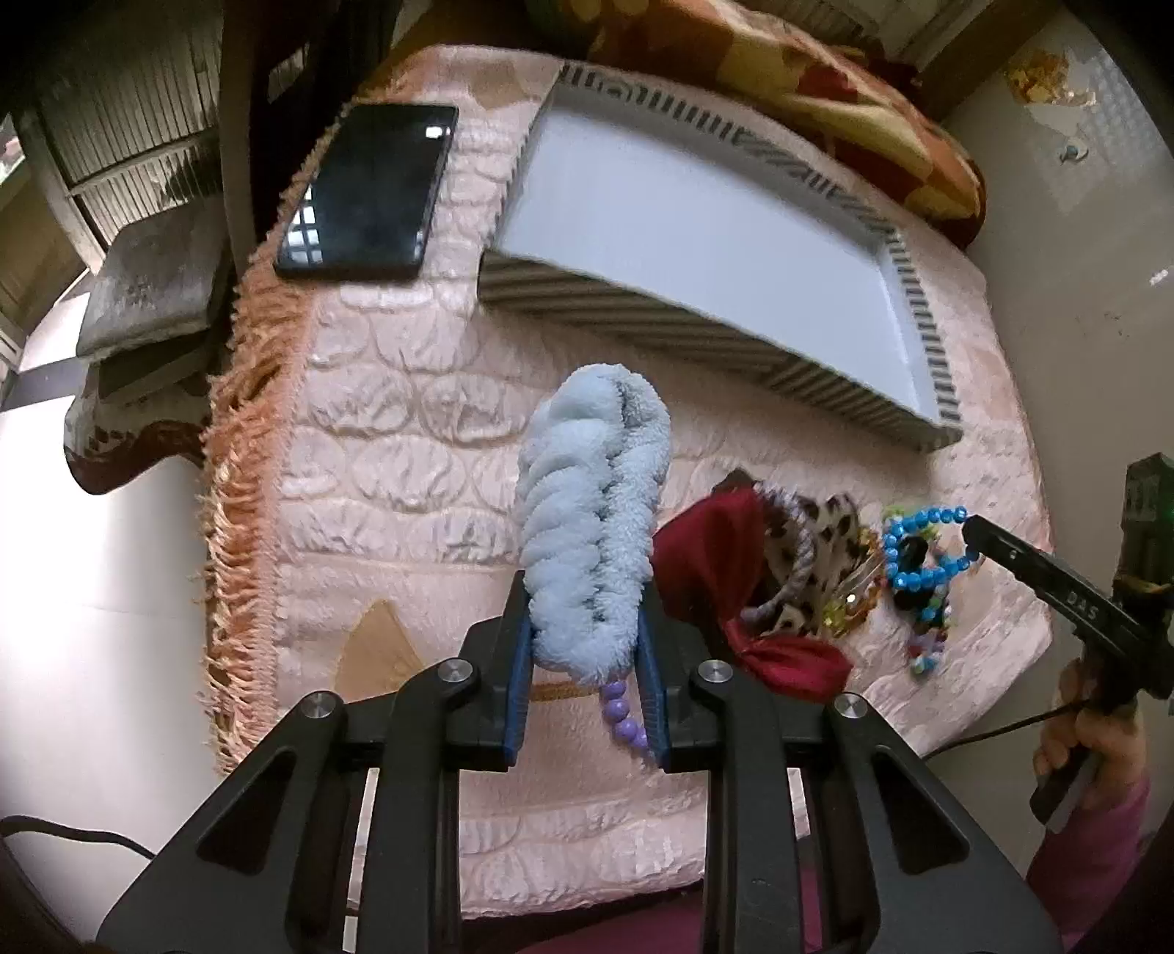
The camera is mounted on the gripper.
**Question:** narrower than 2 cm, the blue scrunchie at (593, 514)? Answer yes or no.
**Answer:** no

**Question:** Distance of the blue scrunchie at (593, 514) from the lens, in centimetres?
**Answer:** ~10.8 cm

